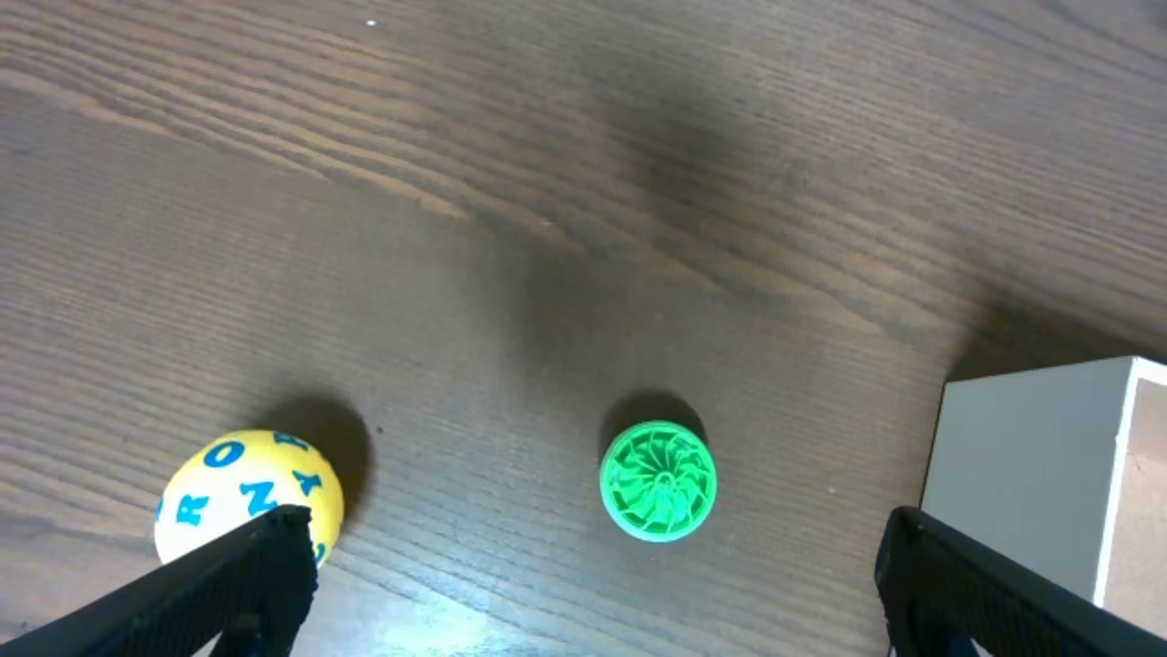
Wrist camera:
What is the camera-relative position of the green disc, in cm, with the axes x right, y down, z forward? 3.1, 6.3, 25.7
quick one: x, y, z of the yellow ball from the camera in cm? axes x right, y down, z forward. -12.3, 5.3, 21.9
